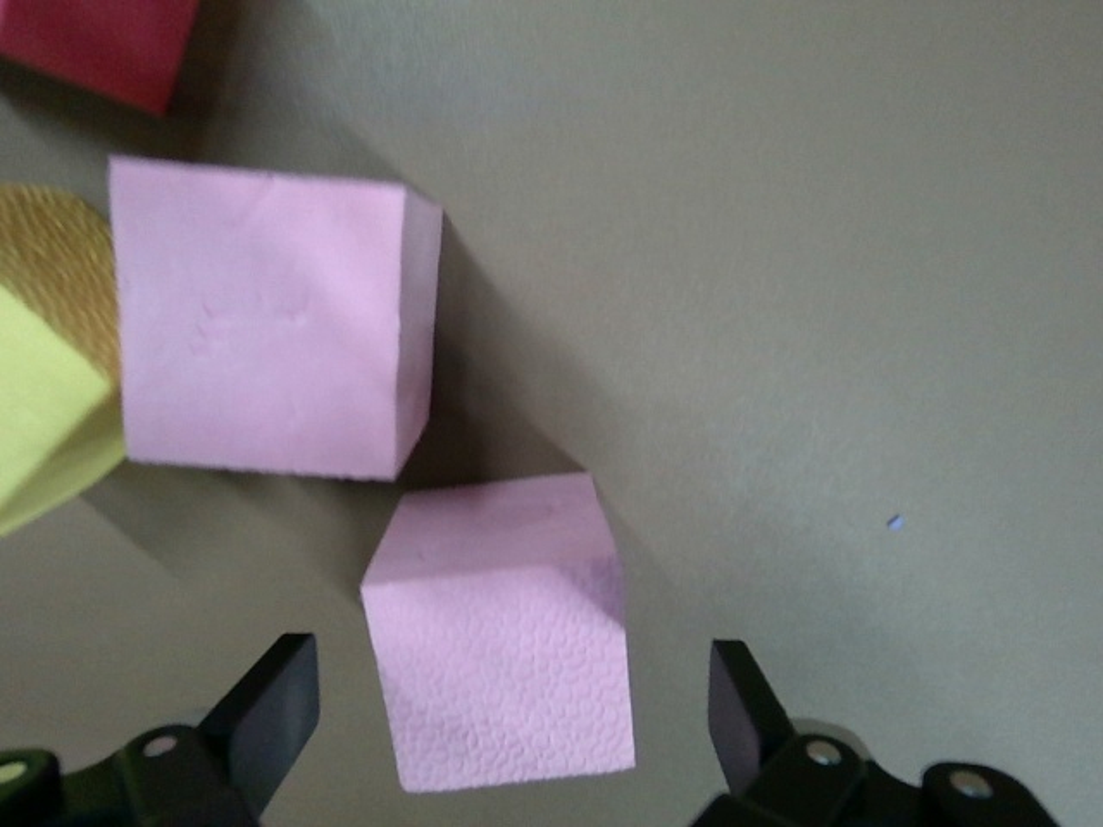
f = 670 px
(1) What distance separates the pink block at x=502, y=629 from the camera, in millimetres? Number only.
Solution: 153
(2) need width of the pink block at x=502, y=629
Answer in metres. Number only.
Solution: 0.058
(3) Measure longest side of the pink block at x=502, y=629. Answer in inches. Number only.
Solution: 3.2
